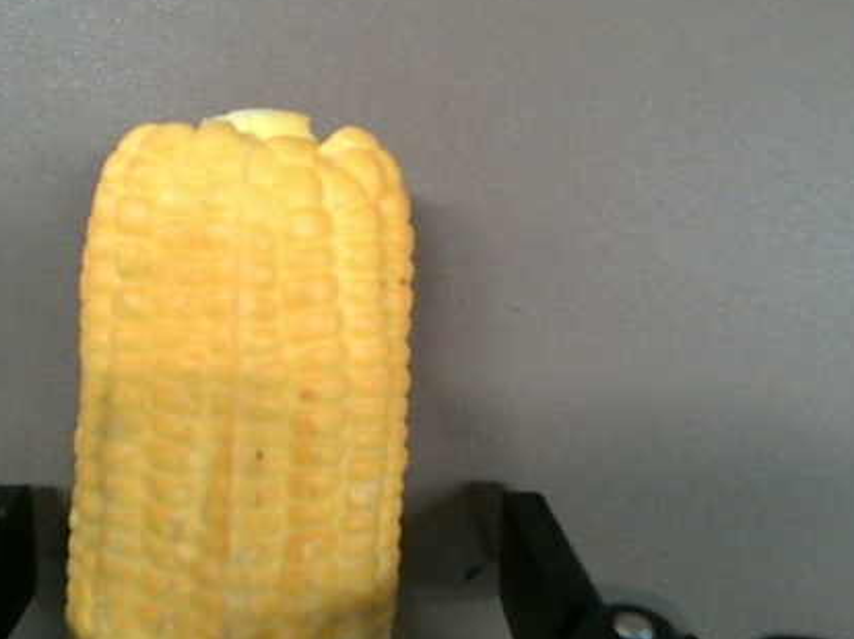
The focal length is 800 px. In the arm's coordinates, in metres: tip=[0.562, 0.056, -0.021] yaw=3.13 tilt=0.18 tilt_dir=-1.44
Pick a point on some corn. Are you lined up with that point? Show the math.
Corn: at (246, 289)
Where the gripper would land: (274, 510)
Offset right in the image ≈ 0.001 m
Offset up in the image ≈ 0.047 m
Image right, in the arm's axes = (cos(yaw), sin(yaw)) = (cos(3.13), sin(3.13)) = (-1.000, 0.012)
Image up, in the arm's axes = (-sin(yaw), cos(yaw)) = (-0.012, -1.000)
Move = offset right × image right + offset up × image up = 0.001 × (-1.000, 0.012) + 0.047 × (-0.012, -1.000) = (-0.002, -0.047) m
Target = tip + move = (0.562, 0.056) + (-0.002, -0.047) = (0.560, 0.009) m
Length of the move = √((-0.002)² + (-0.047)²) = 0.047 m
Lined up (within 0.02 m)? 0.047 ≥ 0.02, so no
